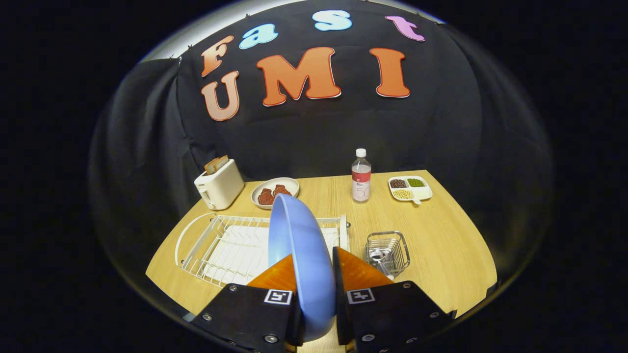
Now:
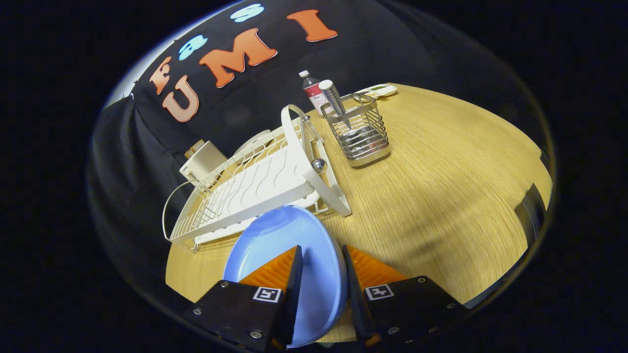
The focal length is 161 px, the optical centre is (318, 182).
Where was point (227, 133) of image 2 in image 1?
[254, 157]
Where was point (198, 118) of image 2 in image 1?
[230, 125]
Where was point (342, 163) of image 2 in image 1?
hidden
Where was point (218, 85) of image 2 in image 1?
[265, 102]
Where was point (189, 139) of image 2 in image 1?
[213, 140]
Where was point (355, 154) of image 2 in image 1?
hidden
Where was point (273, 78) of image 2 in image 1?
[323, 123]
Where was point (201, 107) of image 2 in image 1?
[238, 115]
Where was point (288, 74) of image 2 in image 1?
[339, 124]
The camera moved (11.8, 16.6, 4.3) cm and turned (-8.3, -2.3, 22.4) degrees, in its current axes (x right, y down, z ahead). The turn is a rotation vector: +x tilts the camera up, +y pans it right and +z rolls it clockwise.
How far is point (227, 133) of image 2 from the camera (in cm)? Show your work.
Same point in image 1: (254, 157)
Lens distortion: too large to triangulate
Estimated depth ~ 72.4 cm
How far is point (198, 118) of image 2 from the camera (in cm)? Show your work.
Same point in image 1: (230, 125)
Lens distortion: too large to triangulate
Estimated depth ~ 62.8 cm
